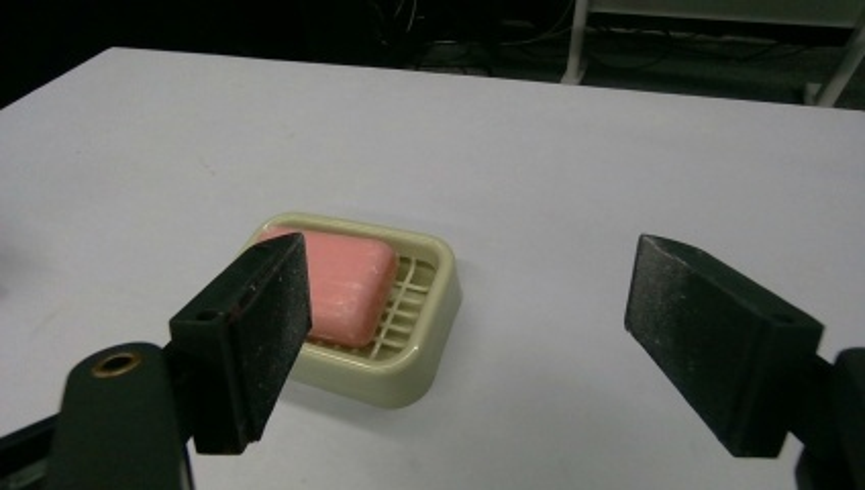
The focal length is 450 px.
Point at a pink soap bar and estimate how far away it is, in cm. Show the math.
Location: (349, 260)
Edge pixels: (348, 235), (348, 346)
Size in pixels = 346 - 235 = 111 px
Real size ~ 5.6 cm
Distance = focal length * real size / size in pixels = 450 * 5.6 / 111 = 22.7 cm
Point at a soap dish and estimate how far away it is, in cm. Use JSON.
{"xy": [380, 372], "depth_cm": 19.2}
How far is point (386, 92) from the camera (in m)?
0.410
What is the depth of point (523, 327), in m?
0.234
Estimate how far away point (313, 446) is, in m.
0.205
